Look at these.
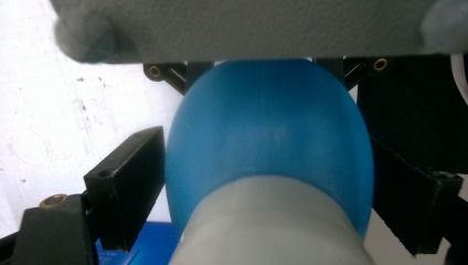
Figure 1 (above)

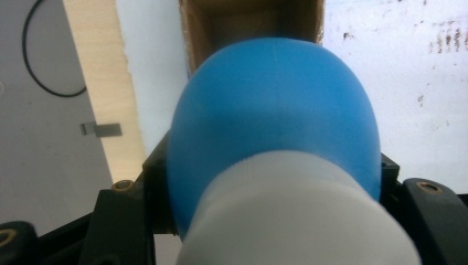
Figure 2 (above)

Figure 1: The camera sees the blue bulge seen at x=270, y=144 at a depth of 6.4 cm.
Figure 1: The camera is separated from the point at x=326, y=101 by 6.9 cm.
